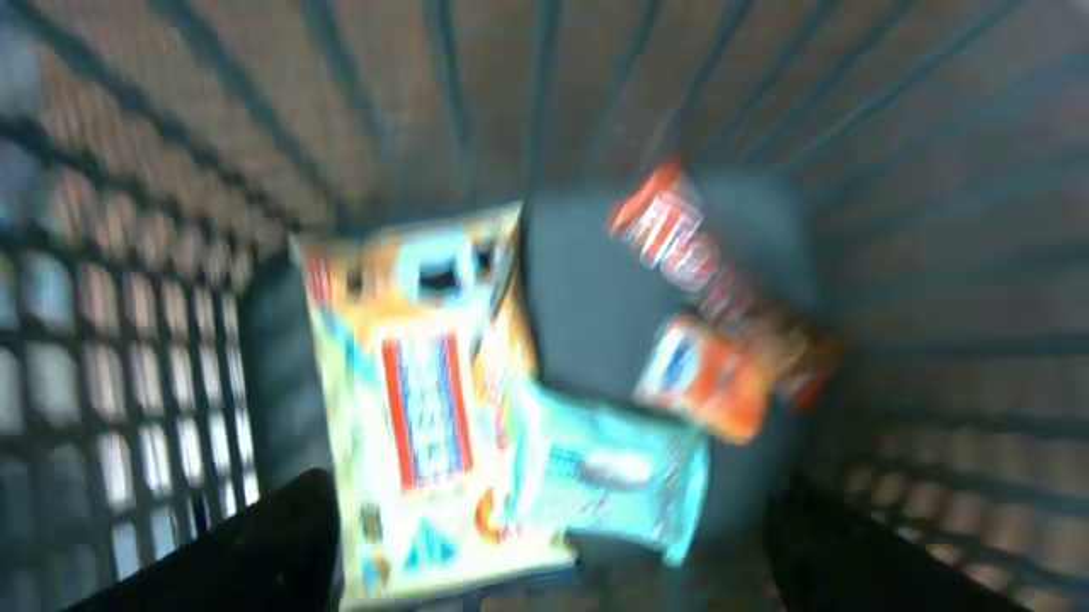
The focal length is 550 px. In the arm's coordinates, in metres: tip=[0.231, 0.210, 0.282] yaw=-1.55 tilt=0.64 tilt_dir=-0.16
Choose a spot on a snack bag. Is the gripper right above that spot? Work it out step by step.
Snack bag: pixel (615, 466)
Spot straight below the gripper: (493, 432)
Gap right in the image ≈ 0.071 m
Gap up in the image ≈ -0.018 m
Image right, in the arm's axes = (cos(yaw), sin(yaw)) = (cos(-1.55), sin(-1.55)) = (0.021, -1.000)
Image up, in the arm's axes = (-sin(yaw), cos(yaw)) = (1.000, 0.021)
Move = gap right * image right + gap up * image up = 0.071 * (0.021, -1.000) + (-0.018) * (1.000, 0.021) = (-0.017, -0.071) m
Goal = tip + move = (0.231, 0.210) + (-0.017, -0.071) = (0.214, 0.139) m
Distance to move = sqrt((-0.017)^2 + (-0.071)^2) = 0.073 m
Lined up (within 0.02 m)? 0.073 >= 0.02, so no
